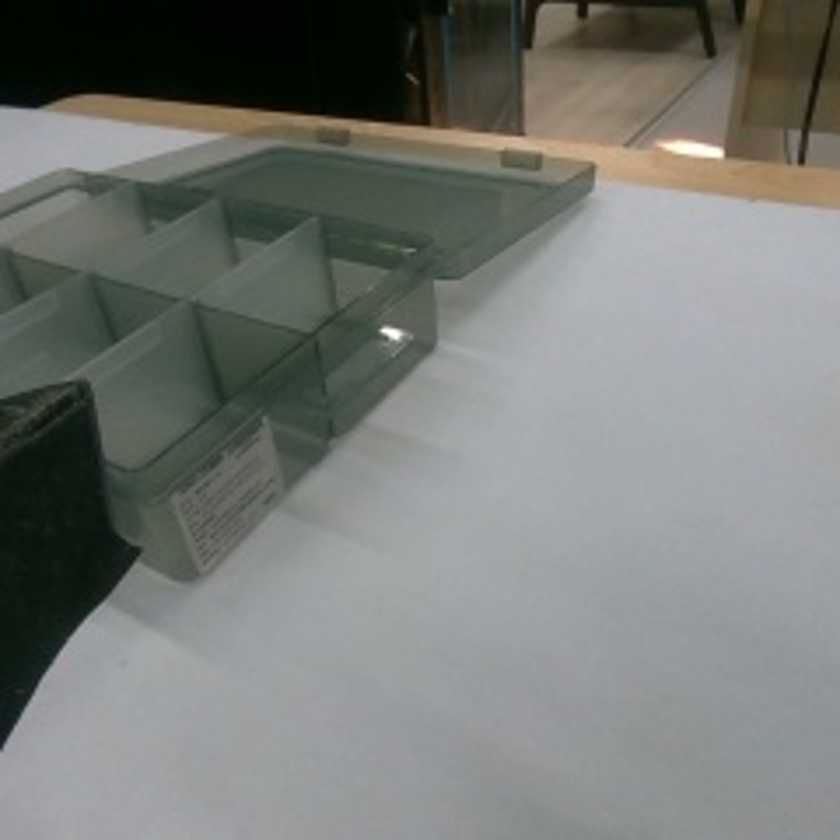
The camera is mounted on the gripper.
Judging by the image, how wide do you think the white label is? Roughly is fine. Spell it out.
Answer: Three centimetres.
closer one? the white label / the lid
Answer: The white label.
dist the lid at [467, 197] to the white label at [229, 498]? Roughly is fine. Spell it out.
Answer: Twenty-three centimetres.
